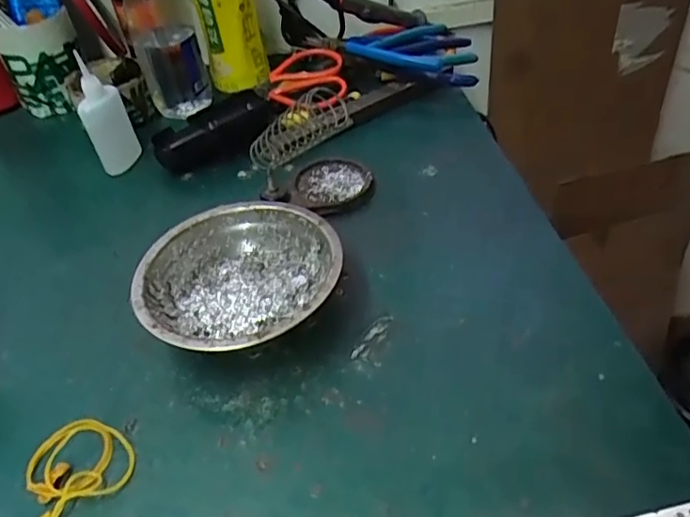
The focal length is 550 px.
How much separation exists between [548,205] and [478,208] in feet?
1.50

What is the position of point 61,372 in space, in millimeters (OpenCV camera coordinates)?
(-178, 72, 344)

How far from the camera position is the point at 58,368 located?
1.140ft

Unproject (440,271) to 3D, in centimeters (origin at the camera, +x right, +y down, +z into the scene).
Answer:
(6.6, 0.9, 37.9)

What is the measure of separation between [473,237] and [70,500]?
0.30 m

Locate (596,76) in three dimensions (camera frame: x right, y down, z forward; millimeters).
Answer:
(304, -220, 663)

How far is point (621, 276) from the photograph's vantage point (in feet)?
3.04

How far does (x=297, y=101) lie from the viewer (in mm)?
518

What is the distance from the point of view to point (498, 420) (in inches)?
11.61

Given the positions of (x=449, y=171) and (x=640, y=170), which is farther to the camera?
(x=640, y=170)

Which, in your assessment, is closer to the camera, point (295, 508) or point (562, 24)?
point (295, 508)

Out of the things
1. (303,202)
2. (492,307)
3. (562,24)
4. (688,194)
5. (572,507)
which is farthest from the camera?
(688,194)

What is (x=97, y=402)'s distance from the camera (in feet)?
1.06

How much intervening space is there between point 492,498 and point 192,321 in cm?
20.1

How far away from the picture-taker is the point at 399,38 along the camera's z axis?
53.9 centimetres

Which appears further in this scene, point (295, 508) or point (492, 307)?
point (492, 307)

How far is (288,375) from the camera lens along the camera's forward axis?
32.7 centimetres

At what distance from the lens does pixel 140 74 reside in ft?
1.74

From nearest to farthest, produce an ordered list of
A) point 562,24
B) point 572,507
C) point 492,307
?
point 572,507, point 492,307, point 562,24

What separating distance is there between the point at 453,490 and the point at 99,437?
19.2 cm

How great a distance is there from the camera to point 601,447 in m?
0.28

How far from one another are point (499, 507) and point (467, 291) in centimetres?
14.2

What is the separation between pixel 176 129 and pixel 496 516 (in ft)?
1.36
